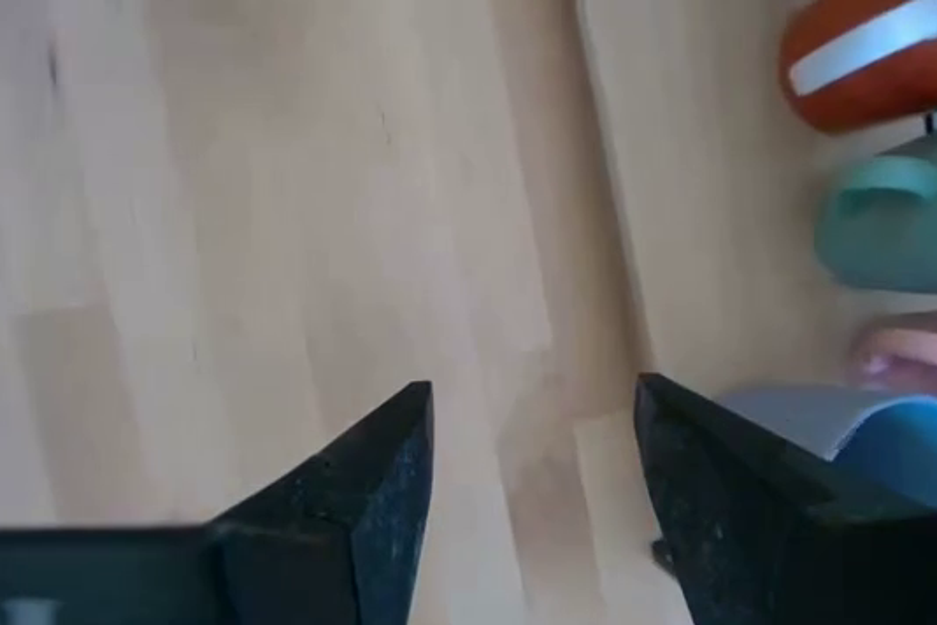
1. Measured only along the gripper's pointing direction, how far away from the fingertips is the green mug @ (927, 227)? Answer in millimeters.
about 148 millimeters
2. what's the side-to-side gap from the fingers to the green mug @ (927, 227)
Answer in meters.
right 0.182 meters
